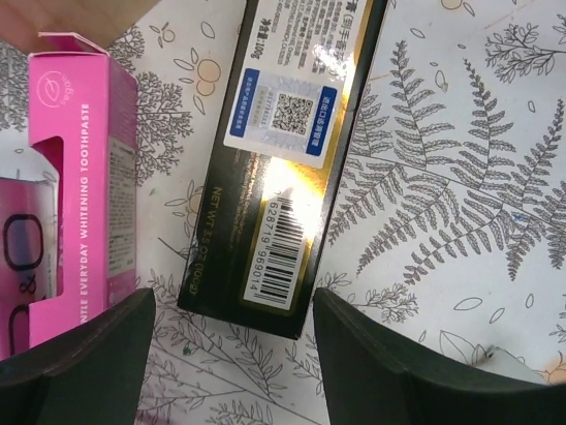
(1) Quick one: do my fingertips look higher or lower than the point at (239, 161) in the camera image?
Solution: lower
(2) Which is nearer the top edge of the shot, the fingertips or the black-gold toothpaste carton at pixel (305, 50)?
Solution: the black-gold toothpaste carton at pixel (305, 50)
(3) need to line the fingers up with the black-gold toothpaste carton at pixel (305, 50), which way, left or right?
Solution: right
